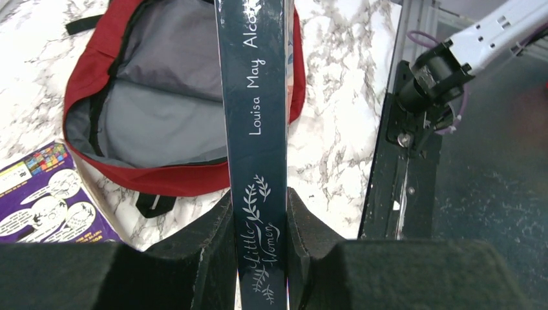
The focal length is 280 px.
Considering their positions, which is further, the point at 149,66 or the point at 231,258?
the point at 149,66

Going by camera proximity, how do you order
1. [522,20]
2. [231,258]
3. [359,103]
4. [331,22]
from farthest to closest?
1. [331,22]
2. [359,103]
3. [522,20]
4. [231,258]

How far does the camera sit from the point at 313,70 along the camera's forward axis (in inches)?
22.08

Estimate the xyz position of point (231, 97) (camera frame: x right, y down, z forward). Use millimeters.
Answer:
(-15, -20, 93)

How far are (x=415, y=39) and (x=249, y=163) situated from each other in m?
0.682

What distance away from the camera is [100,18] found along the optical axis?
51.7cm

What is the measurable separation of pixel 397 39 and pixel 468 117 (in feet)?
0.748

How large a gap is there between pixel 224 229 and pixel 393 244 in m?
0.066

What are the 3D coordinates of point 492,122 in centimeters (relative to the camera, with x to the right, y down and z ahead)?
(46.0, -7.6, 59.1)

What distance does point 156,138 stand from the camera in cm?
44.5

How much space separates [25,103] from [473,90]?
2.811 feet

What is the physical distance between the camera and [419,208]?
497mm

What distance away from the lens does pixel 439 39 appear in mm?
646

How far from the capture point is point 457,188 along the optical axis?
524mm

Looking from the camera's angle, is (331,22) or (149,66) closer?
(149,66)

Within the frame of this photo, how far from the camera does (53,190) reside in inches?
15.24

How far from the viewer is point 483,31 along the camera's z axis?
39.0 cm
